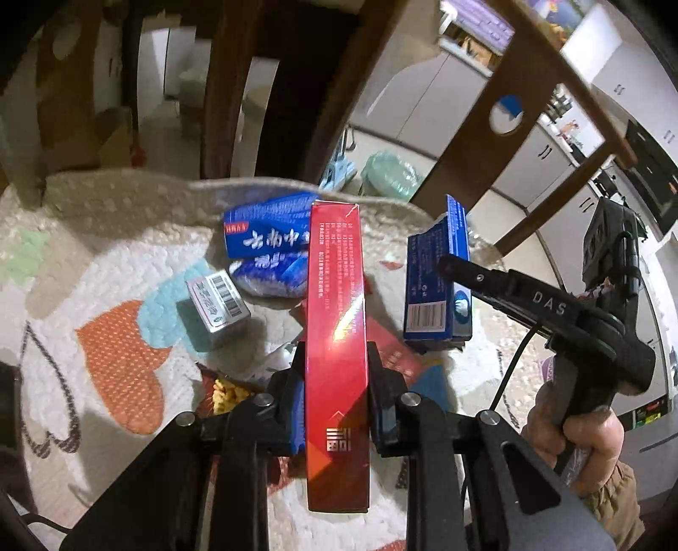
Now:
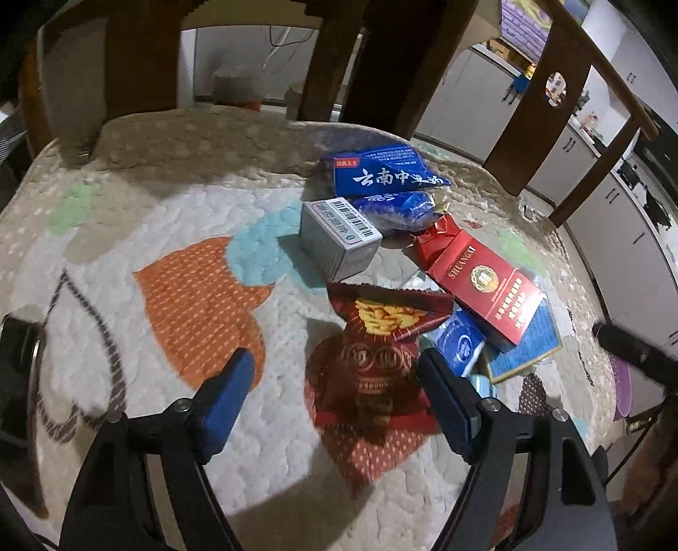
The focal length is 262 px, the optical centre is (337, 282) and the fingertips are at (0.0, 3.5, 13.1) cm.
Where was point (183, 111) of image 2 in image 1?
[105, 172]
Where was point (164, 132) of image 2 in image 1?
[93, 190]
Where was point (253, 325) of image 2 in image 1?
[156, 382]
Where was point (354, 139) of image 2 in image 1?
[255, 193]
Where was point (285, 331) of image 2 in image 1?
[177, 389]
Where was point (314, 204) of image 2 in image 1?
[195, 283]
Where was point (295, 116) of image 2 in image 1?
[198, 174]
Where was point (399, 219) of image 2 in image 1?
[279, 286]
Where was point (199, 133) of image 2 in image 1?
[121, 192]
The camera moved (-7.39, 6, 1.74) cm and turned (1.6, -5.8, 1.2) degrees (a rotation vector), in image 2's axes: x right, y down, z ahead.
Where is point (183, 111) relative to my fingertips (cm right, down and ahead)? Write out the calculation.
In image 1: (105, 172)
Lens distortion: too large to triangulate
Depth by eye ≈ 17.3 cm
Right of the camera ≈ -14.3 cm
Down from the camera ≈ -15.9 cm
Offset = (right, down, depth) − fingertips = (-14.3, -15.9, 17.3) − (0.0, 3.5, 13.1) = (-14.3, -19.4, 4.2) cm
Would the fingertips close on that exact spot? no
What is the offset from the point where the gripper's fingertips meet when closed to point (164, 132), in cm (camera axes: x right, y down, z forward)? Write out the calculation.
In image 1: (93, 190)
Lens distortion: too large to triangulate
Depth by eye ≈ 18.4 cm
Right of the camera ≈ -17.1 cm
Down from the camera ≈ -14.8 cm
Offset = (right, down, depth) − fingertips = (-17.1, -14.8, 18.4) − (0.0, 3.5, 13.1) = (-17.1, -18.3, 5.3) cm
Would the fingertips close on that exact spot? no
